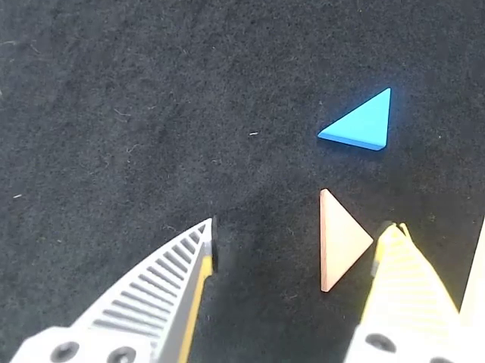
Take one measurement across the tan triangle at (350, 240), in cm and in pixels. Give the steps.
Real span: about 2.5 cm
Edge pixels: (320, 240), (373, 240)
Span in pixels = 373 - 320 = 53 px
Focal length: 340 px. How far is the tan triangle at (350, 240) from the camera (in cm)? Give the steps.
Depth = focal length * real span / span in pixels = 340 * 2.5 / 53 = 16.0 cm
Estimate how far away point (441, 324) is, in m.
0.079
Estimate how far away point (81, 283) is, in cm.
15.3
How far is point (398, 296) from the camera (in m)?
0.091
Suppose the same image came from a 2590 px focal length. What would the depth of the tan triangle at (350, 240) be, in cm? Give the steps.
Depth = focal length * real span / span in pixels = 2590 * 2.5 / 53 = 122.2 cm
